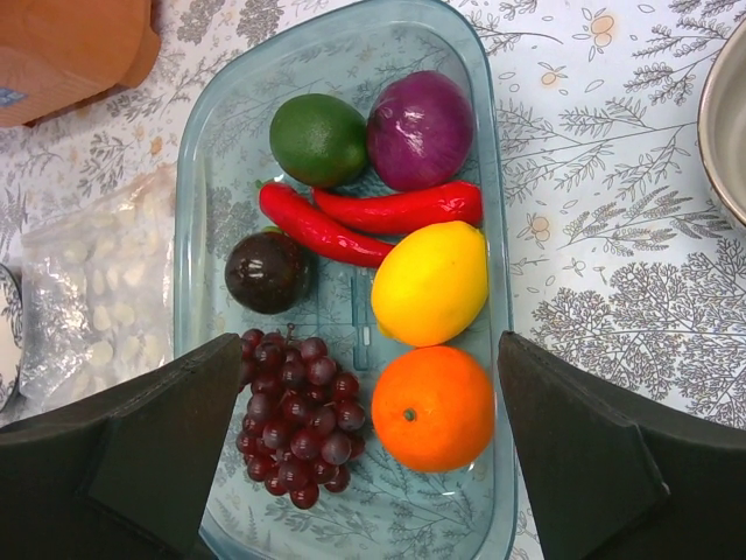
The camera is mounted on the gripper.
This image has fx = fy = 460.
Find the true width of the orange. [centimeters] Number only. 7.0
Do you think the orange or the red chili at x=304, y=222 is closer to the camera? orange
